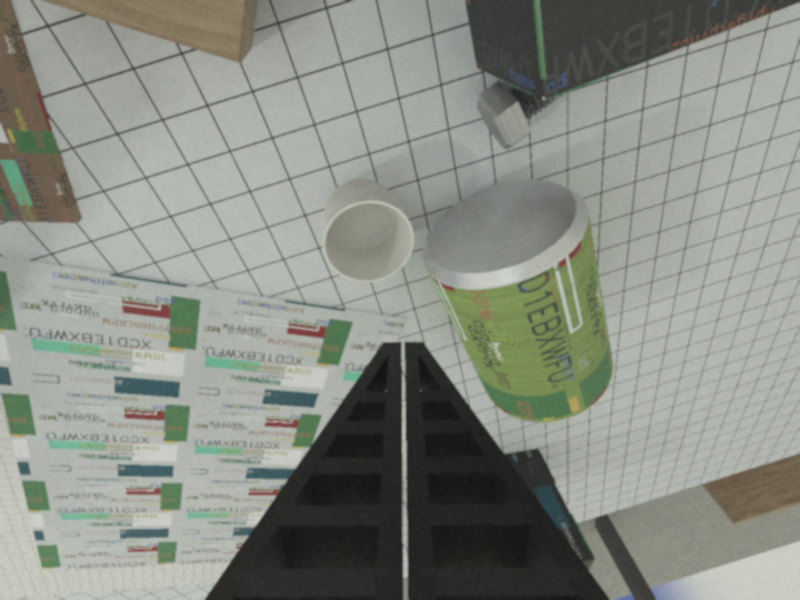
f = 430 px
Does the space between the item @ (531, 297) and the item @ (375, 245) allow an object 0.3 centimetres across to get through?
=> yes
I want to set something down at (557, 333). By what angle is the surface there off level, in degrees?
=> 4 deg
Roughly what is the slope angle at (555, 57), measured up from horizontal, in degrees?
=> 0 deg
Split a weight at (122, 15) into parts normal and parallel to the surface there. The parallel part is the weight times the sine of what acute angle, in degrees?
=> 0 deg
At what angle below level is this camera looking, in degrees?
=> 52 deg
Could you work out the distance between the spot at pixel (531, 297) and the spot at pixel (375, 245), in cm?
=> 8.8 centimetres
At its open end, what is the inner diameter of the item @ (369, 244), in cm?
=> 3.9 centimetres
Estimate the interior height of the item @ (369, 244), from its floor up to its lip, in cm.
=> 2.7 centimetres
